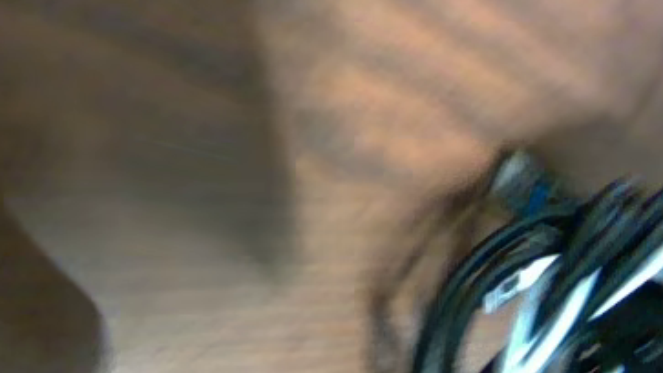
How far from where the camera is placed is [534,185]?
0.17 meters

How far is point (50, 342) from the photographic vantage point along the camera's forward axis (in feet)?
0.29

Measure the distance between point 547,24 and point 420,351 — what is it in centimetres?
8.8

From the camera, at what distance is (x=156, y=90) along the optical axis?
0.09m

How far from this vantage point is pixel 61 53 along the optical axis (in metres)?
0.08

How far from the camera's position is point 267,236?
116 mm

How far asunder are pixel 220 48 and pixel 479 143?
7.9cm

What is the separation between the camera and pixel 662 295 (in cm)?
20.0

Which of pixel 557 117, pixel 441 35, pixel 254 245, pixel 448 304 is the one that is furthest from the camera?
pixel 557 117

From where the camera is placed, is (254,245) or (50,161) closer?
(50,161)

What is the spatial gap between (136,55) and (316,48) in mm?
36

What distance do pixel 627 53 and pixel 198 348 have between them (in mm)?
156

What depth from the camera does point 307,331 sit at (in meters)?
0.13

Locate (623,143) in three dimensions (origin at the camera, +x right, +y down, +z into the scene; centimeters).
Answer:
(9.3, -1.3, 20.9)

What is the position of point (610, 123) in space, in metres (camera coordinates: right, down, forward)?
(0.084, -0.019, 0.198)

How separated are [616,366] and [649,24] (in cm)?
11.0

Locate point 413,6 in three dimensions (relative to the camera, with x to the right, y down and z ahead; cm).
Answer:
(1.6, -3.6, 12.7)

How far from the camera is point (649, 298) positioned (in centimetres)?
20.1

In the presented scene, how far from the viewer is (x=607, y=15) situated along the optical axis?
0.18 meters

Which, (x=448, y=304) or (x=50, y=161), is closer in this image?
(x=50, y=161)

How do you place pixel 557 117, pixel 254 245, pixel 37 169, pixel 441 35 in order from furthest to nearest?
1. pixel 557 117
2. pixel 441 35
3. pixel 254 245
4. pixel 37 169

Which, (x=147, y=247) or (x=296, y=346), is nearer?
(x=147, y=247)

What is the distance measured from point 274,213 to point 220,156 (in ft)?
0.06
